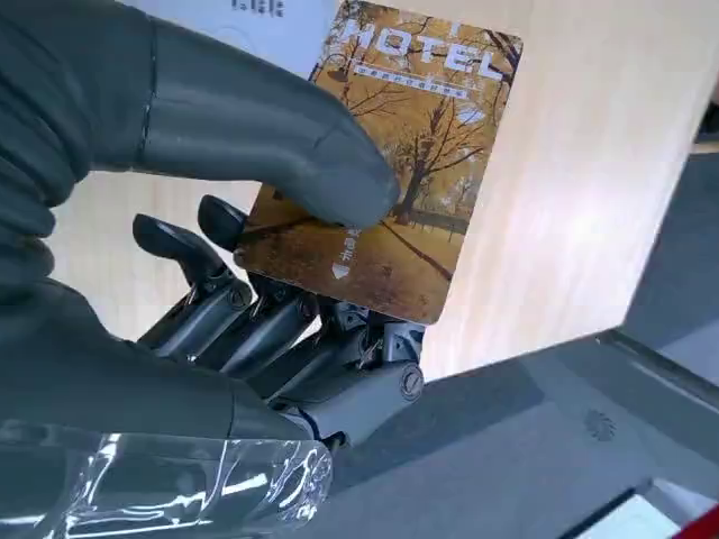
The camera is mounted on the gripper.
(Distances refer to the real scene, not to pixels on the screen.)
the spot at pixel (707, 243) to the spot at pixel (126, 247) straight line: 281.8 centimeters
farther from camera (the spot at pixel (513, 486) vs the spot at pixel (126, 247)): The spot at pixel (513, 486)
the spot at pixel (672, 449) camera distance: 113.1 centimeters
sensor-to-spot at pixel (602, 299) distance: 55.0 centimeters
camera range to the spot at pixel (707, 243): 234.9 centimeters
